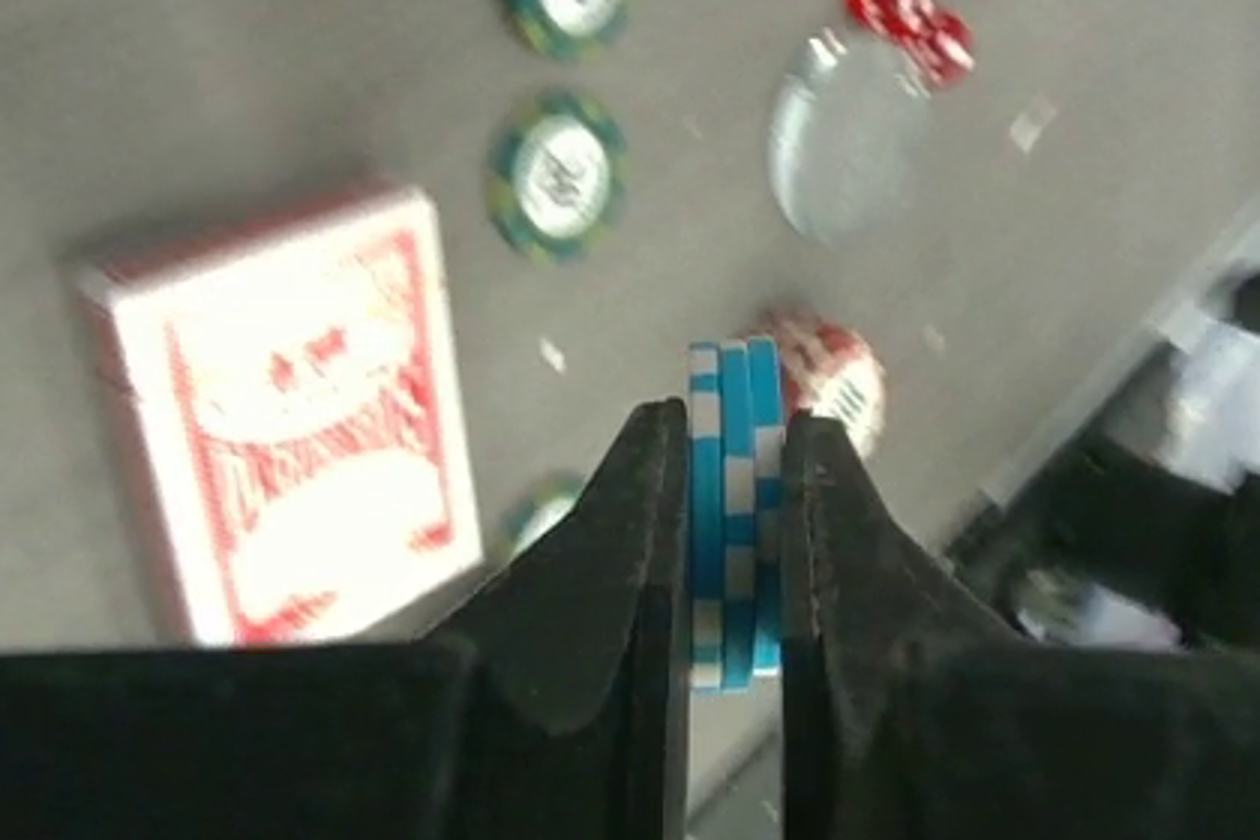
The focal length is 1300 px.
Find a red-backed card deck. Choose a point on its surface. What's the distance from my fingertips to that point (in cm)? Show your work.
Where the fingertips would meet: pixel (722, 434), depth ≈ 14.9 cm
Red-backed card deck: pixel (277, 322), depth ≈ 24.3 cm
Forward = object depth − fingertip depth = 24.3 − 14.9 = 9.4 cm
Right of the fingertips ≈ -8.5 cm
Down from the fingertips ≈ -0.9 cm
Straight-line distance = √(forward² + right² + down²) = √(9.4² + (-8.5)² + (-0.9)²) = 12.7 cm
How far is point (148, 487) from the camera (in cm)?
23.6
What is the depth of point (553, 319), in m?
0.324
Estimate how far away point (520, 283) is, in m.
0.311
